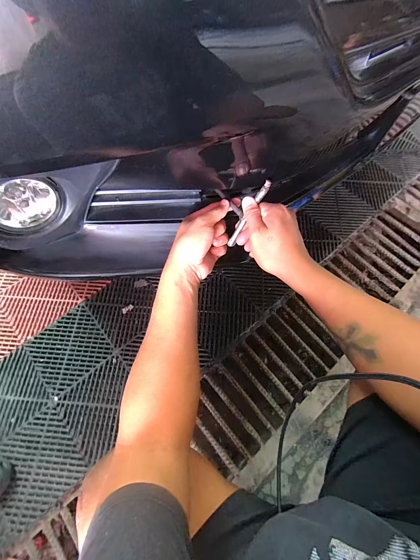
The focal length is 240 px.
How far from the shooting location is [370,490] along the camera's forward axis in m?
0.33

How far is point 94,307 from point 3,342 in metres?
0.27

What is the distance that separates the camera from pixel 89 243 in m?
0.40

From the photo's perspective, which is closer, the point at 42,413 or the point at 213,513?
the point at 213,513

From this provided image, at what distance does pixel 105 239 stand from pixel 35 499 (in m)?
0.66

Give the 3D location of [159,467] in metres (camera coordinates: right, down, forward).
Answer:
(-0.056, 0.211, 0.273)

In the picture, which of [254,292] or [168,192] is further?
[254,292]

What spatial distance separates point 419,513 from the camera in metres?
0.28

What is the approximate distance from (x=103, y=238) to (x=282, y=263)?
0.951 ft

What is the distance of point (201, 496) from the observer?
32.8 centimetres

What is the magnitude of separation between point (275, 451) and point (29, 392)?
0.68 metres

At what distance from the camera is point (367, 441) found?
1.143ft

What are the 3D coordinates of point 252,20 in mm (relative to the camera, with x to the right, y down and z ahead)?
(63, -384, 361)

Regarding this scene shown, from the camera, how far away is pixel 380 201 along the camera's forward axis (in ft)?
3.03

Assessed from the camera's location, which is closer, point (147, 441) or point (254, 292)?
point (147, 441)

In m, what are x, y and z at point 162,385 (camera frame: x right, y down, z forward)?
(-0.061, 0.133, 0.308)

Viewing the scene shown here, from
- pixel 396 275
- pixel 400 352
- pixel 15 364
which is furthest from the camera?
pixel 396 275

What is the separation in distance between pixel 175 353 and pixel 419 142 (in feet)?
4.42

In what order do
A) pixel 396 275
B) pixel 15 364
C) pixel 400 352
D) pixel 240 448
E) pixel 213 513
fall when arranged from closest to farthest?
pixel 400 352 → pixel 213 513 → pixel 240 448 → pixel 15 364 → pixel 396 275

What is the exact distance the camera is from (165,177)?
39.2 centimetres

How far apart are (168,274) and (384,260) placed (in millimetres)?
874

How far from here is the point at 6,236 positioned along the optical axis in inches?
12.49

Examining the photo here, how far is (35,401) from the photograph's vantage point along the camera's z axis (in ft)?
2.17
